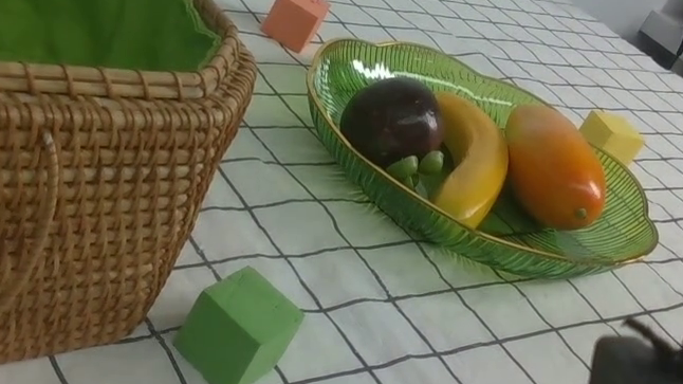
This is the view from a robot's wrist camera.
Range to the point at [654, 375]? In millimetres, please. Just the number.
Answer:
105
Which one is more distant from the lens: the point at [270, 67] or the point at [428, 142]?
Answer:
point at [270, 67]
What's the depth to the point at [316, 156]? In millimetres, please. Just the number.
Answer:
623
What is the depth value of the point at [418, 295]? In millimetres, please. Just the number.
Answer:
538
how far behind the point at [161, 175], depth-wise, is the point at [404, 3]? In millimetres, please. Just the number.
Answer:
637
